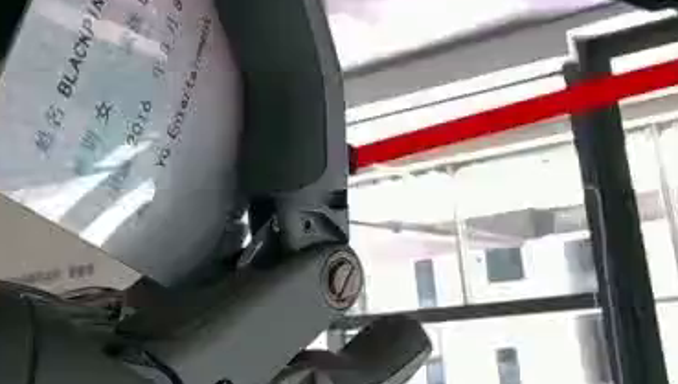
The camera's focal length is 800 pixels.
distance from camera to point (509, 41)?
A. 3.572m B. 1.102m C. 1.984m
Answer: A
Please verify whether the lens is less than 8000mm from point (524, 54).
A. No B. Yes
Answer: B
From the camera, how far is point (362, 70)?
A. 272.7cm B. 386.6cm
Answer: B
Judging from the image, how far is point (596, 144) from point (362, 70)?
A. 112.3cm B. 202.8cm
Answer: A
